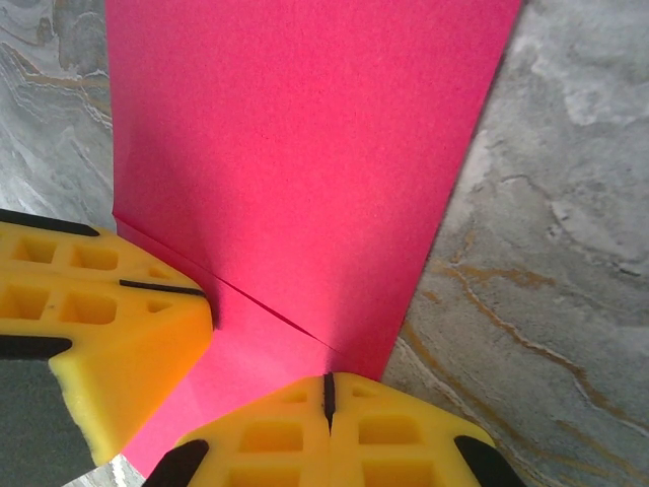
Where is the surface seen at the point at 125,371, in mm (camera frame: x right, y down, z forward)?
(-42, 27, 83)

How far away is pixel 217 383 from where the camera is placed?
4.70 inches

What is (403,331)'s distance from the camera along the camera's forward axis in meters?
0.080

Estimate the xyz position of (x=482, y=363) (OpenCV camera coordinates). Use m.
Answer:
(0.029, 0.022, 0.073)

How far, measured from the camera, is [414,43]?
63 mm

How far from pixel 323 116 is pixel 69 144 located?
0.098m

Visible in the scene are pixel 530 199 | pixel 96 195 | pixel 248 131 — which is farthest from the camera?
pixel 96 195

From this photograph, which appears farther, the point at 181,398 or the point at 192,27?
the point at 181,398

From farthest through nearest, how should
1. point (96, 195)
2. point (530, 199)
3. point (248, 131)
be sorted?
point (96, 195) → point (248, 131) → point (530, 199)

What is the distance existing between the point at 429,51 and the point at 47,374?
0.285ft

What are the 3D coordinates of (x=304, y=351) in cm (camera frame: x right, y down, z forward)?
(-0.5, 2.6, 9.6)

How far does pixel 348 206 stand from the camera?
78 millimetres

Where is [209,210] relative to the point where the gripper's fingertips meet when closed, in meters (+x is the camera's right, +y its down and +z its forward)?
(-0.030, -0.044, 0.006)

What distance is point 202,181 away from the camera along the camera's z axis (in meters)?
0.098

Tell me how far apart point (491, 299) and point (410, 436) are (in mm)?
28

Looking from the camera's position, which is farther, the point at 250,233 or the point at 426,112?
the point at 250,233

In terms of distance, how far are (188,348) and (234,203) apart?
3.9 centimetres

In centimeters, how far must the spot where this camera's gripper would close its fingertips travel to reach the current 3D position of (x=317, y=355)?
0.9

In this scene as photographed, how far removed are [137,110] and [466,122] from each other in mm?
85

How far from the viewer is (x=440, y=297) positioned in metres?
0.073

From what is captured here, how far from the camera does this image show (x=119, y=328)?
0.274 ft

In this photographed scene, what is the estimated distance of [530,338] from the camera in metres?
0.067

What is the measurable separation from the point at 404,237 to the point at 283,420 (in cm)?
4.0

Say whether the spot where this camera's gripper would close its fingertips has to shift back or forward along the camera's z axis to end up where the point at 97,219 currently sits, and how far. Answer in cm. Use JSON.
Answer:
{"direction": "forward", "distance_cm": 3.7}

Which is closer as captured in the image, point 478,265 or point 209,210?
point 478,265

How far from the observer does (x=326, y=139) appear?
0.250 ft

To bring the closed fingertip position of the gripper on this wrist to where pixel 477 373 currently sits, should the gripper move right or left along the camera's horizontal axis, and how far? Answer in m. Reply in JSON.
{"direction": "right", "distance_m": 0.027}
